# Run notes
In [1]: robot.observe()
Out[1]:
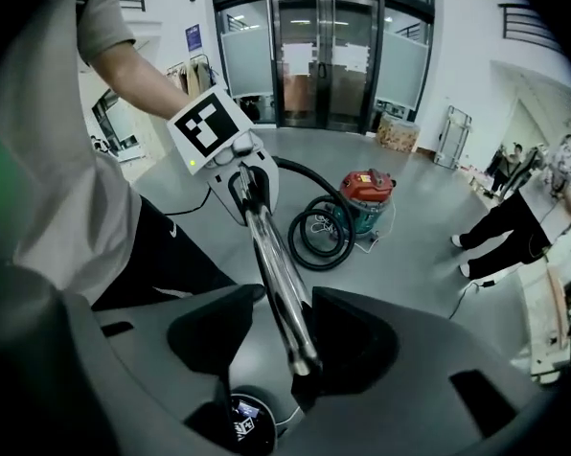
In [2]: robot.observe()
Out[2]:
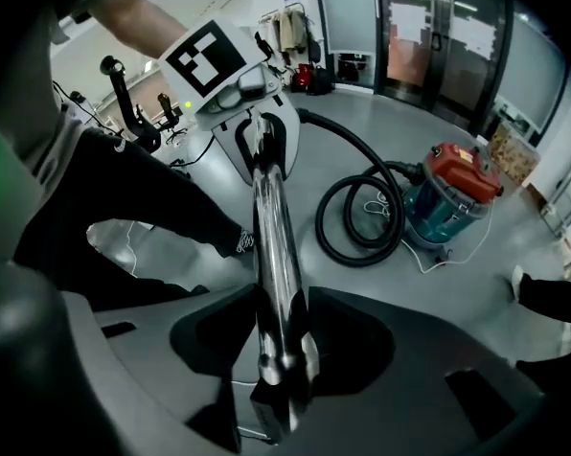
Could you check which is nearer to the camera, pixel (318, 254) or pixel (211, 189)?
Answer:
pixel (318, 254)
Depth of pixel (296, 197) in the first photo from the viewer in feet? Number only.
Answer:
4.2
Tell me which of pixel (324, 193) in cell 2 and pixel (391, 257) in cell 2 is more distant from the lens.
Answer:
pixel (324, 193) in cell 2
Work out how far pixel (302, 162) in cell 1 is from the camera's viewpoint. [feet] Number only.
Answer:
5.5
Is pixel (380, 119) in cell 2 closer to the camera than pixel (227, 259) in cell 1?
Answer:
No
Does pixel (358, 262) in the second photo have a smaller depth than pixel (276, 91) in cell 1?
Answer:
Yes
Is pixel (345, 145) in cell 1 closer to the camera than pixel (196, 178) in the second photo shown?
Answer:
No
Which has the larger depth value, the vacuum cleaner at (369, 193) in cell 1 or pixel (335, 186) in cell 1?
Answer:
pixel (335, 186) in cell 1
